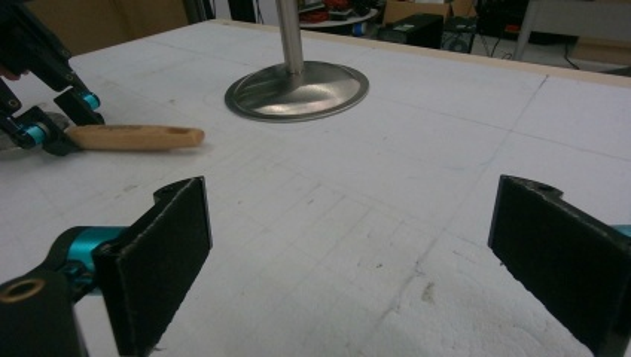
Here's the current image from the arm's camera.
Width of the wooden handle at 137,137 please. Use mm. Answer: 19 mm
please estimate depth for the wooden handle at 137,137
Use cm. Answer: 25.0 cm
